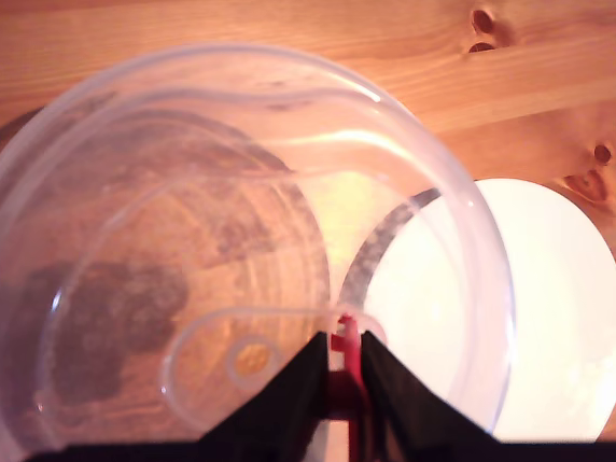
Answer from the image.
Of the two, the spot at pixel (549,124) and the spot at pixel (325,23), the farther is the spot at pixel (549,124).
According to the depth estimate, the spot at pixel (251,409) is 0.09 metres from the camera.
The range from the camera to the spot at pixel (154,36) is 0.26 metres.
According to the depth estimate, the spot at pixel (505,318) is 0.31 metres from the camera.
